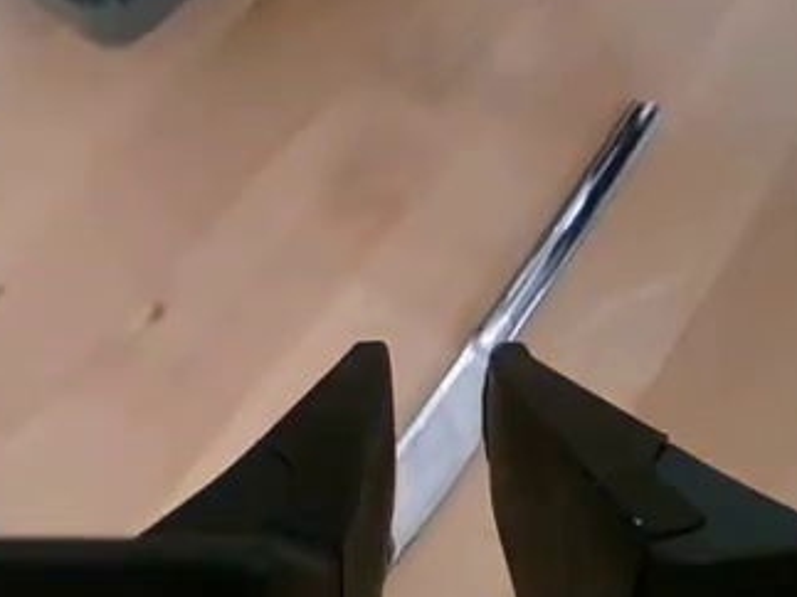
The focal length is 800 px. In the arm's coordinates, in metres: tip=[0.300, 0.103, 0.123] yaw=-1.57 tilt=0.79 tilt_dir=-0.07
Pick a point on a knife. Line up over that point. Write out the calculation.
Knife: pixel (521, 309)
Going straight down, the gripper lands at: (368, 507)
Gap right in the picture ≈ 0.049 m
Gap up in the picture ≈ 0.062 m
Picture right, in the arm's axes = (cos(yaw), sin(yaw)) = (cos(-1.57), sin(-1.57)) = (0.001, -1.000)
Picture up, in the arm's axes = (-sin(yaw), cos(yaw)) = (1.000, 0.001)
Move = gap right × picture right + gap up × picture up = 0.049 × (0.001, -1.000) + 0.062 × (1.000, 0.001) = (0.062, -0.049) m
Goal = tip + move = (0.300, 0.103) + (0.062, -0.049) = (0.362, 0.054) m
Length of the move = √(0.062² + (-0.049)²) = 0.079 m
Lined up before moving (within 0.02 m)? 0.079 ≥ 0.02, so no
